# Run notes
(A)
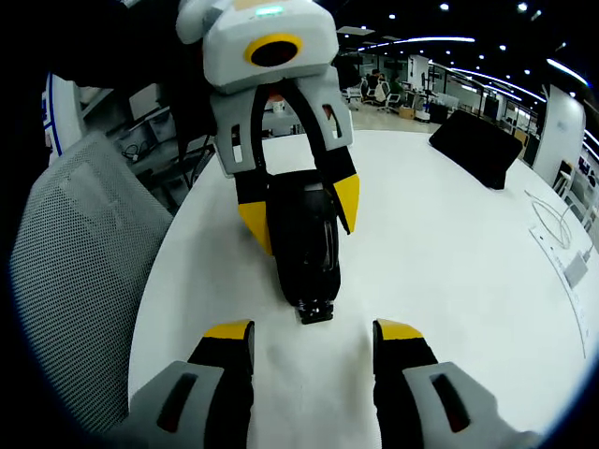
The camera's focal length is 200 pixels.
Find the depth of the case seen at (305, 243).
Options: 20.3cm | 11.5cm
11.5cm

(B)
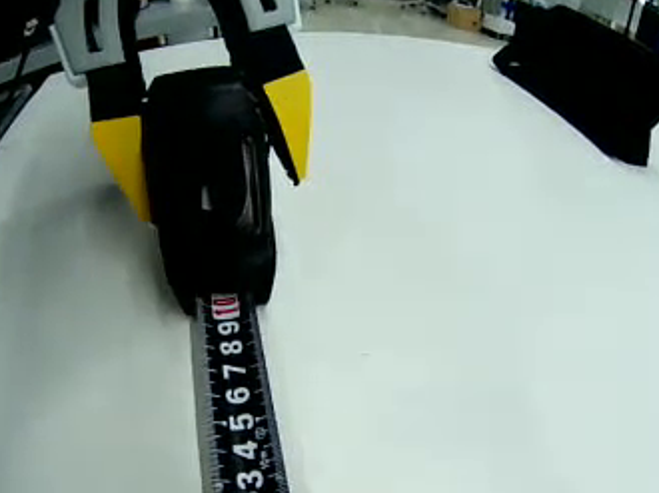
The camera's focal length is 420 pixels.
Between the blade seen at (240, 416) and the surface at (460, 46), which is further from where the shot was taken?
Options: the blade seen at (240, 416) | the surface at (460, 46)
the surface at (460, 46)

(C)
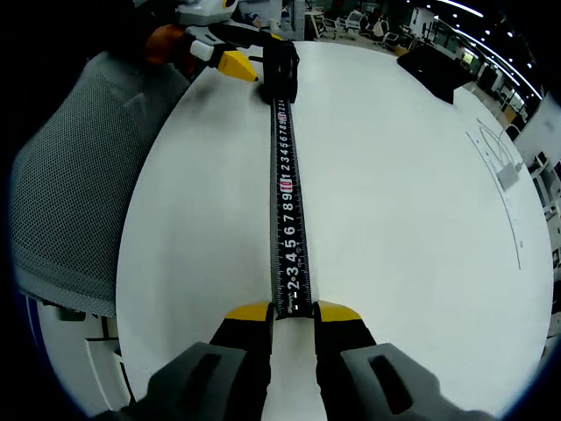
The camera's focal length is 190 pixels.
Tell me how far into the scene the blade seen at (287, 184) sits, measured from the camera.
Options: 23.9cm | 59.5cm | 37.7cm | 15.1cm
15.1cm

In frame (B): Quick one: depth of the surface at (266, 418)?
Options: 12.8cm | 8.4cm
12.8cm

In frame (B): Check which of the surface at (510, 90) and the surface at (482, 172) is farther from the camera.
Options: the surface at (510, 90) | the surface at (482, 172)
the surface at (510, 90)

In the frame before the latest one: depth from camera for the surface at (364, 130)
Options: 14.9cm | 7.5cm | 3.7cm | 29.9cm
29.9cm

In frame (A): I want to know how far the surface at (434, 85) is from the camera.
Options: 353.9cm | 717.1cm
353.9cm

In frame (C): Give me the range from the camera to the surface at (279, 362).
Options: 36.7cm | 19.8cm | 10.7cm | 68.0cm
10.7cm

